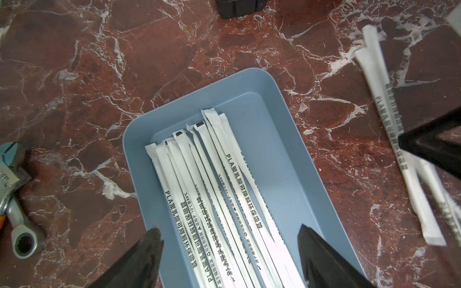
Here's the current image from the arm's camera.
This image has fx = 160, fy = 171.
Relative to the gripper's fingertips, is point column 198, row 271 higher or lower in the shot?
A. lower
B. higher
A. lower
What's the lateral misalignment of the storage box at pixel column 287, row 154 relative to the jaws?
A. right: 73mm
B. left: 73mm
A. right: 73mm
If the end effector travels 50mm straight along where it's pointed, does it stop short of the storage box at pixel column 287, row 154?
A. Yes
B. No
A. Yes
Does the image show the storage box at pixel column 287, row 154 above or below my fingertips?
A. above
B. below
A. above
